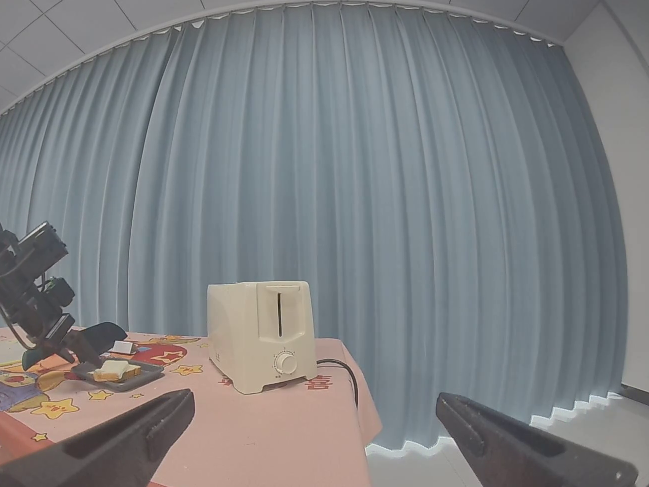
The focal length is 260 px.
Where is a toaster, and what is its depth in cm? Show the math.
Position in the image: (259, 322)
Opposite edges: (257, 281), (265, 386)
Span in the image = √((265 - 257)² + (386 - 281)²) = 105 px
Actual span ≈ 15.4 cm
Distance = focal length · actual span / span in the image = 260 · 15.4 / 105 = 38.1 cm
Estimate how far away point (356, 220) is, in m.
1.25
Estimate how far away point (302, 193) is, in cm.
127.4
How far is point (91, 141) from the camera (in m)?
1.36
